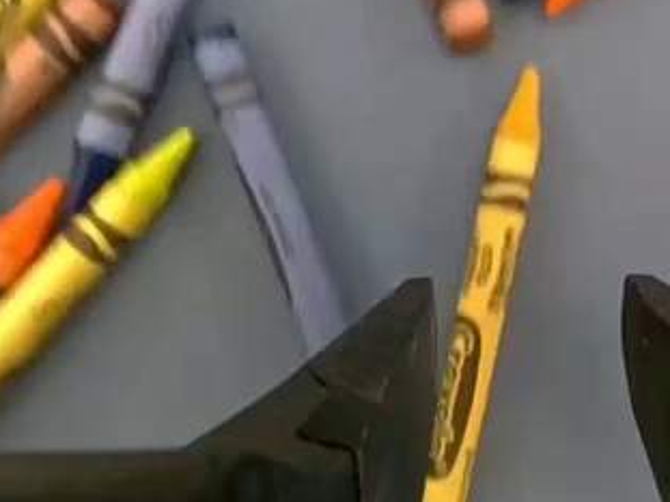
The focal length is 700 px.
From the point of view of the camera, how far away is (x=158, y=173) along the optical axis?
12.2 cm

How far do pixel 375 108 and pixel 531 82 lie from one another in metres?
0.028

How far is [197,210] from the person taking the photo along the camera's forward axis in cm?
12.7

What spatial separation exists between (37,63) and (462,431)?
93 mm

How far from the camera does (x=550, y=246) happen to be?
12.5 cm

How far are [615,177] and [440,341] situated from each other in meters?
0.044

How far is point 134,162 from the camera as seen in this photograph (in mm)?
126

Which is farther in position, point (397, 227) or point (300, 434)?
point (397, 227)

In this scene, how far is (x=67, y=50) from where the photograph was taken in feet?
0.399

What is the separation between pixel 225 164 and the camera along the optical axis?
0.415ft

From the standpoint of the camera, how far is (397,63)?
12.4 cm

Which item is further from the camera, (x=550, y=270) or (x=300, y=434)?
(x=550, y=270)

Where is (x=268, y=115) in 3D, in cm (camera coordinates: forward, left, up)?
(12.4, 1.1, 2.4)

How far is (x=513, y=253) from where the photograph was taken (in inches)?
4.73

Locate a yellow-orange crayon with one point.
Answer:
(485, 283)

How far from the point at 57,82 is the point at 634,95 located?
101mm

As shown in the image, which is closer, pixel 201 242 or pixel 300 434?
pixel 300 434

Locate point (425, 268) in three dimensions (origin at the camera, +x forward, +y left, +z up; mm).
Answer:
(126, -17, -3)
